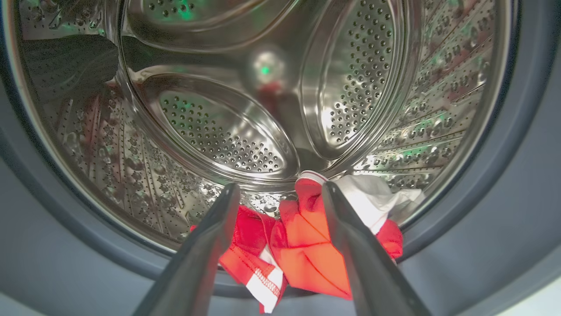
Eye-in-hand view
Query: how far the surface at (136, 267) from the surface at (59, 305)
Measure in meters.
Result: Roughly 0.060 meters.
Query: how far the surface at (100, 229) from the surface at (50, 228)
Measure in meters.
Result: Roughly 0.039 meters.
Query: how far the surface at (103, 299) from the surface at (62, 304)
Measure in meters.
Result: Roughly 0.026 meters.
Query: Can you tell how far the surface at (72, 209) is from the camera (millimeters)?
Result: Around 179 millimeters.
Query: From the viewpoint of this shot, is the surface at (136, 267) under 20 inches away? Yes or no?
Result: yes
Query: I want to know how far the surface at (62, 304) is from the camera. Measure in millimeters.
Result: I'd say 133 millimeters.
